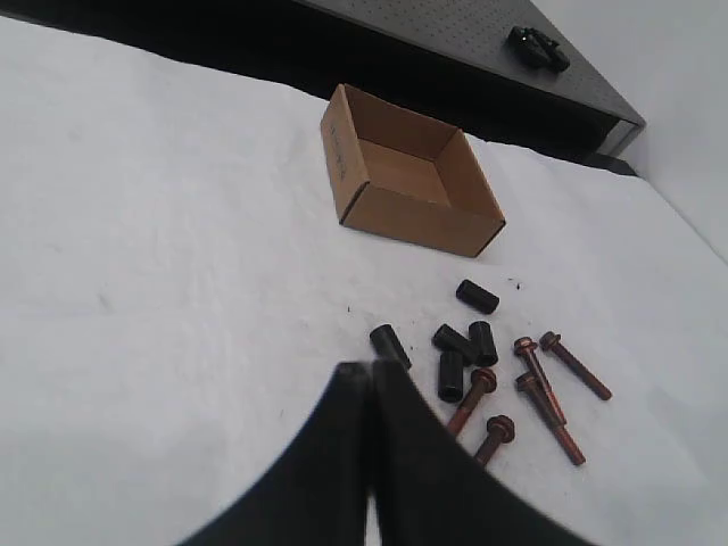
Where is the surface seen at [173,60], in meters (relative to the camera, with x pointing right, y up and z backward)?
(-0.186, 0.183, -0.551)

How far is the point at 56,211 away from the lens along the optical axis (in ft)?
1.18

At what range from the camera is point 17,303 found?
0.30 metres

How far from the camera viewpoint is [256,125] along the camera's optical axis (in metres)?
0.54

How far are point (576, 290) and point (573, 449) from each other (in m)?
0.22

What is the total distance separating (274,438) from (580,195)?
0.60 m

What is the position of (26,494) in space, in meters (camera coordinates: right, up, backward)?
(-0.145, -0.106, -0.243)

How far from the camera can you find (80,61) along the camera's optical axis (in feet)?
1.60

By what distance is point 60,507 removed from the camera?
9.67 inches

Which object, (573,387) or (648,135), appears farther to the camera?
(648,135)

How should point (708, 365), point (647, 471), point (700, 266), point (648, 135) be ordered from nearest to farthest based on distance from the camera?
point (647, 471) < point (708, 365) < point (700, 266) < point (648, 135)

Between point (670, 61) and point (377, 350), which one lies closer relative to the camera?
point (377, 350)

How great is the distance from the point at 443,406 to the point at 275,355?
0.12 metres

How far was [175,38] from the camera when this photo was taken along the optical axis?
61.4 centimetres

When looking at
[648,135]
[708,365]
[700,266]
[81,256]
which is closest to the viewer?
[81,256]

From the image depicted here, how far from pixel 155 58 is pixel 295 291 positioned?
29.7 centimetres

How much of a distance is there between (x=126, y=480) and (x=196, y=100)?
1.185 feet

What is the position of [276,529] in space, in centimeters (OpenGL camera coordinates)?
(-1.0, -3.1, -6.3)

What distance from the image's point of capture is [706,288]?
74.2cm

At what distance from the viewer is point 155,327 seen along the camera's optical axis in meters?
0.33

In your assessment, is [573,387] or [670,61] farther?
[670,61]

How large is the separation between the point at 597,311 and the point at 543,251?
0.08 metres

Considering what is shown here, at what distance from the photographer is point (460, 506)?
0.07m
